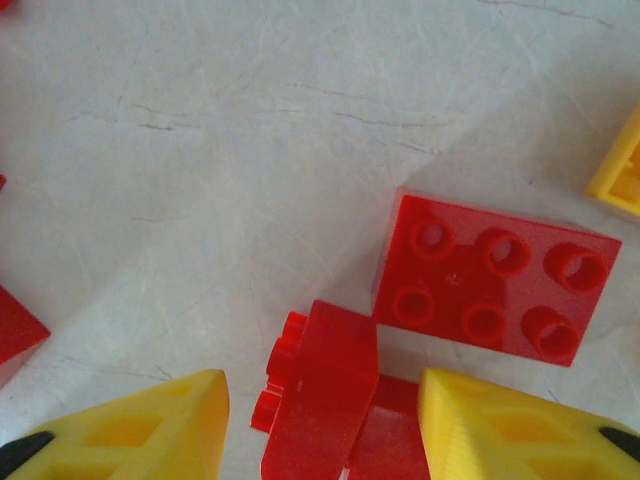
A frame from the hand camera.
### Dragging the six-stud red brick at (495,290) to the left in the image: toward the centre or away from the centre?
Toward the centre

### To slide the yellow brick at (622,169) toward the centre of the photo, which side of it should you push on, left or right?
Right

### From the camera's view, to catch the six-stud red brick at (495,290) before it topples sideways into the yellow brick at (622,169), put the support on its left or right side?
Right

